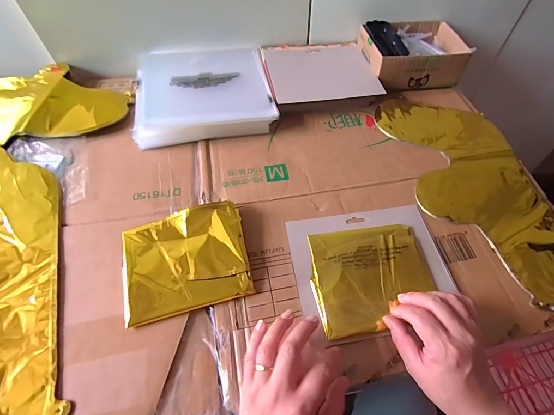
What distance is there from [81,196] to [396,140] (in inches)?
19.35

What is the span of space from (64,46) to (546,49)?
4.266 ft

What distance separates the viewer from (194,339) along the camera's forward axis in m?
0.361

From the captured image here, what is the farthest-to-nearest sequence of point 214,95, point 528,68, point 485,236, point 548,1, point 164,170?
point 528,68 > point 548,1 > point 214,95 > point 164,170 > point 485,236

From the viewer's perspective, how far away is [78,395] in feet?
1.097

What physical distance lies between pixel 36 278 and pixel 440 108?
677 millimetres

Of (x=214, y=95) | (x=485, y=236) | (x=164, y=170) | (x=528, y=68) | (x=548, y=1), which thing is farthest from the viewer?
(x=528, y=68)

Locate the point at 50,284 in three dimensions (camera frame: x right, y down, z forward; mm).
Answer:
(-260, 90, 397)

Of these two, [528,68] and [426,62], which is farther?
[528,68]

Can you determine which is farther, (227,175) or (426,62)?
(426,62)

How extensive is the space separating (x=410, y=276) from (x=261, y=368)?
21.2 cm

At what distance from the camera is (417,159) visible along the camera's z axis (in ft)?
1.638

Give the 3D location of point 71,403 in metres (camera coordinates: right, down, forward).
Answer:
(-0.199, 0.192, 0.331)

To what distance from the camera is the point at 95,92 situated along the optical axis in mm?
599

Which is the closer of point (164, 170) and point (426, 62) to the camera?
point (164, 170)

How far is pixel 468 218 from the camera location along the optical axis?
1.428 feet

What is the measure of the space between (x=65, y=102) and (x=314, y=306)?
540 millimetres

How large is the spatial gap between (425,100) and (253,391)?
58.0 centimetres

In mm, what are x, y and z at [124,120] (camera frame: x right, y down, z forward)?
(-255, -148, 566)

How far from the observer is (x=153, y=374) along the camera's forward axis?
0.340 meters

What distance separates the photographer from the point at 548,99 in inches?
39.44

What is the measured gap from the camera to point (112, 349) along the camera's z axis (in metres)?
0.355

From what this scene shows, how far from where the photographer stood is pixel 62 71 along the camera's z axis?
60.6cm
